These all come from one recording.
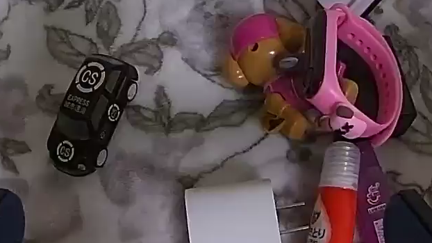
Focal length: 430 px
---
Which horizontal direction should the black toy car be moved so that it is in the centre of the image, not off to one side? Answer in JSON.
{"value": "right"}
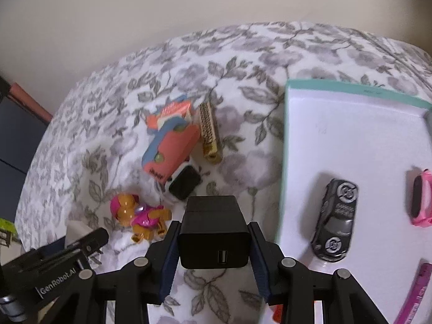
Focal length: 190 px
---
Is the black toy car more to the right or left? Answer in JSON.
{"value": "right"}
